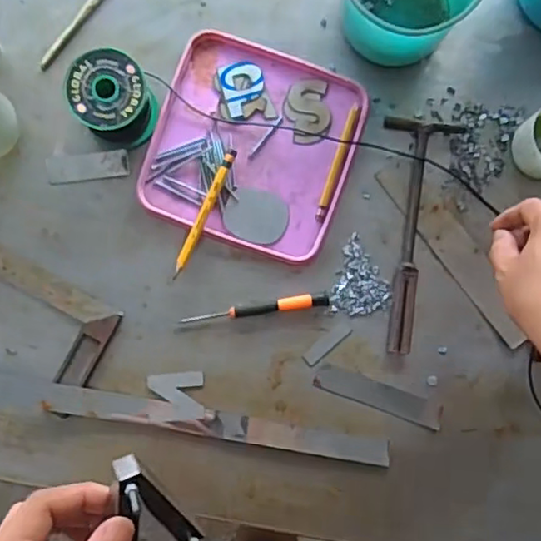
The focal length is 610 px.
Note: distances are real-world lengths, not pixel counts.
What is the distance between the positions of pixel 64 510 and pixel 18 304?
0.987ft

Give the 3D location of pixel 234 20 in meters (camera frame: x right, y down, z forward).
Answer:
(-0.035, -0.244, 0.608)

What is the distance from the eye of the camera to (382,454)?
0.580m

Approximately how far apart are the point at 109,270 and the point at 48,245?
2.44 inches

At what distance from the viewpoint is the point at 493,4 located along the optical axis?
0.614 metres

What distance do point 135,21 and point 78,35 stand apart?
0.186 feet

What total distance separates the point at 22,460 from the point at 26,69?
1.229ft

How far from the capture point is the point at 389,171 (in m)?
0.598

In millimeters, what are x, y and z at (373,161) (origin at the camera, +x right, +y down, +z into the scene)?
(100, -105, 599)

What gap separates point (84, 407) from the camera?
0.579 m

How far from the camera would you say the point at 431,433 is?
58.4cm

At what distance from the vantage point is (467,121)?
60.2 cm

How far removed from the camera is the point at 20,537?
1.023ft

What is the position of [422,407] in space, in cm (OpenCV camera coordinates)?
(14.7, 13.2, 58.5)

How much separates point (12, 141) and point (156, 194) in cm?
13.9

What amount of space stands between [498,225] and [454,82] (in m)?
0.163

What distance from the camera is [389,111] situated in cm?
60.4

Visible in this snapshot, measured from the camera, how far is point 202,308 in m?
0.590
